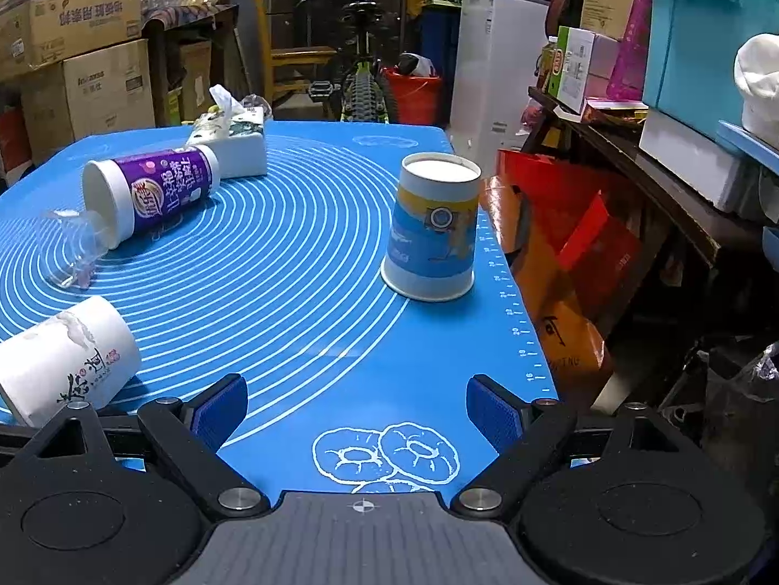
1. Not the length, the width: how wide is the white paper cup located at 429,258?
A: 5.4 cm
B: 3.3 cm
A
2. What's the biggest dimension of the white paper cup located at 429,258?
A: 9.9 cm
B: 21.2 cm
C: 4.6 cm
A
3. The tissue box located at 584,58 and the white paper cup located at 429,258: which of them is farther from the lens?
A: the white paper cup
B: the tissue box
B
